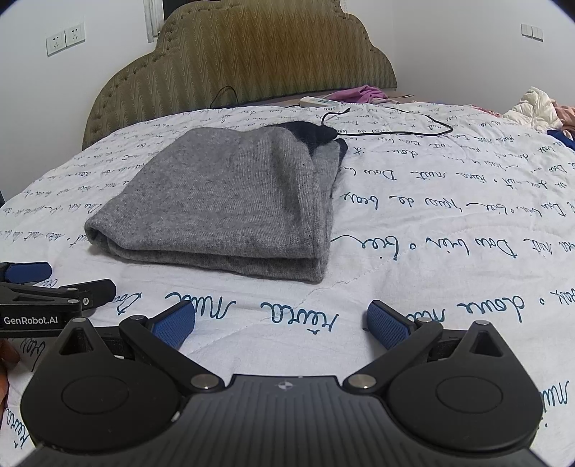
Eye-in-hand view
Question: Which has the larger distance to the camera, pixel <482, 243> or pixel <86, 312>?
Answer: Pixel <482, 243>.

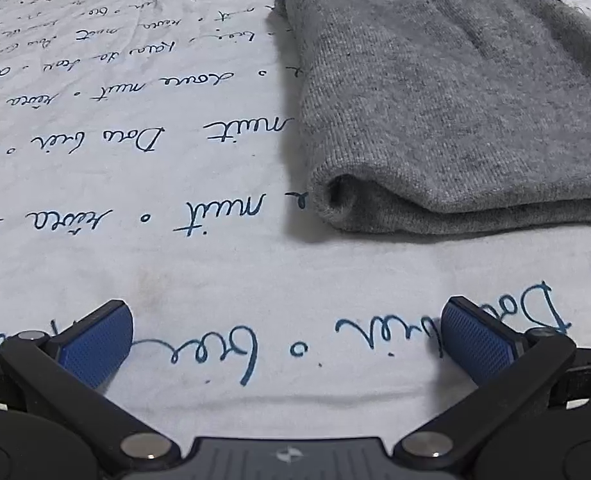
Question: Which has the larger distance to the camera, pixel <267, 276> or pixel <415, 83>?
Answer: Pixel <415, 83>.

